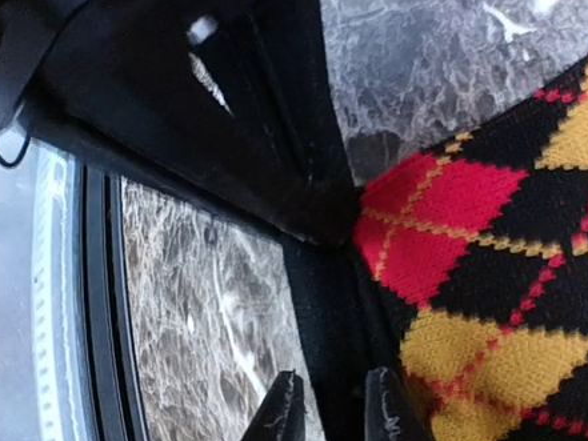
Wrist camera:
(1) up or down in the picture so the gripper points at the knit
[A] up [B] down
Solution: A
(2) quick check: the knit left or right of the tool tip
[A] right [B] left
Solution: A
